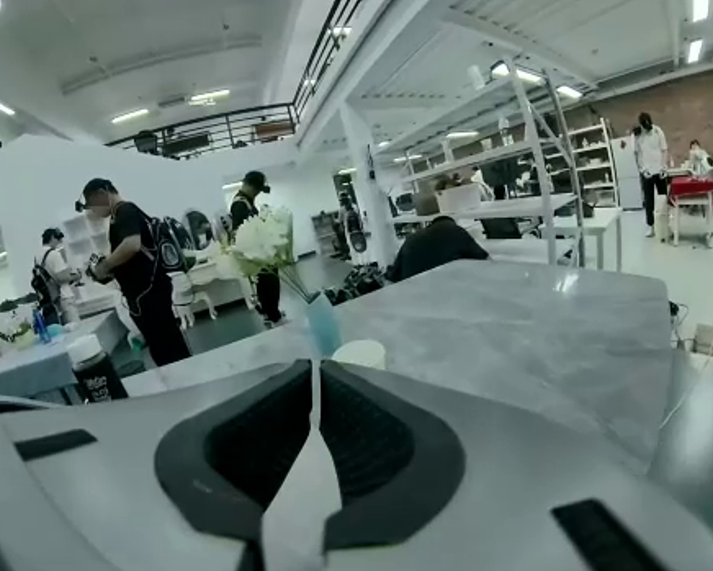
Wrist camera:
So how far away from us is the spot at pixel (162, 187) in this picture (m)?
2.43 metres

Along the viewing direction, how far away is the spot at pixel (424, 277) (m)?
0.80 metres

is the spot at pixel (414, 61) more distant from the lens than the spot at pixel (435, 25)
yes

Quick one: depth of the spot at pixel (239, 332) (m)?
2.54 metres

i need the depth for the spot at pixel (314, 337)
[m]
0.49 metres

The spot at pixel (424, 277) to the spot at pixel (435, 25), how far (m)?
2.31 metres

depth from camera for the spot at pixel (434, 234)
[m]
1.35 metres

